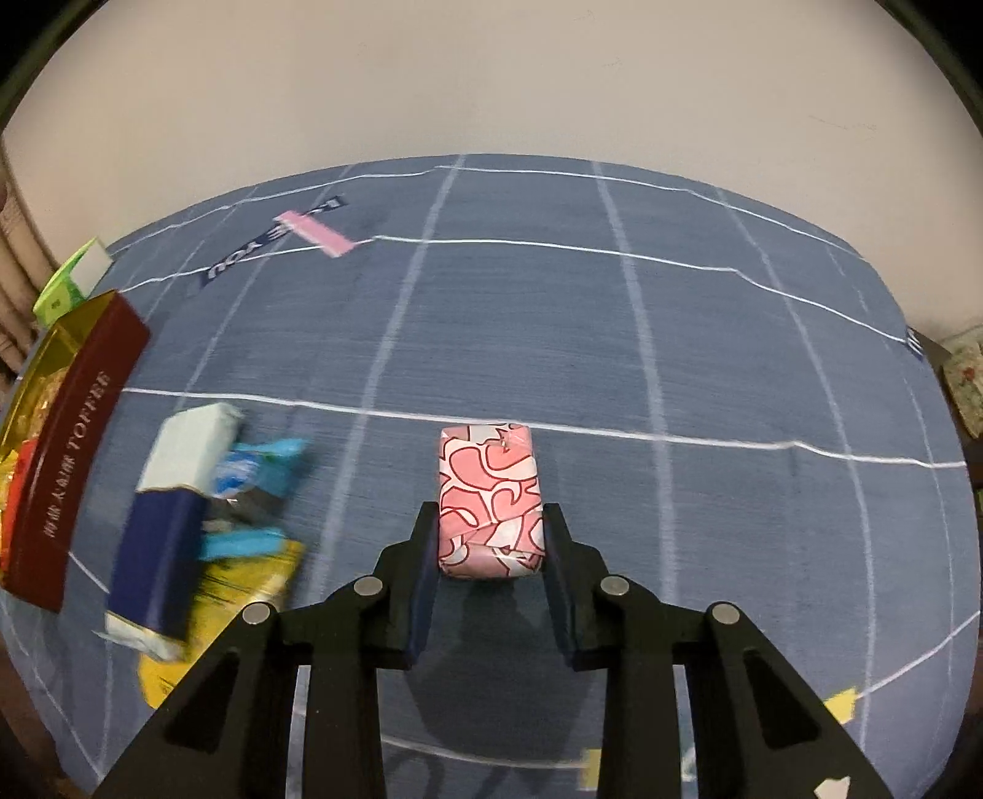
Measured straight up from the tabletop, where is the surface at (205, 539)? Its height is 2.0 centimetres.
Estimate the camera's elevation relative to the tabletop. It's 13.2 centimetres up.
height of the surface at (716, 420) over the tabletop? Its height is 0.0 centimetres.
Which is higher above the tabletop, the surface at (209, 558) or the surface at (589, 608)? It's the surface at (589, 608).
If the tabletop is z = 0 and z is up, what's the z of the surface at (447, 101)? Its height is 5.7 centimetres.
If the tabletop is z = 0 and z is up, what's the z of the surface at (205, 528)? It's 2.1 centimetres up.
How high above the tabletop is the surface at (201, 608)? Its height is 1.8 centimetres.
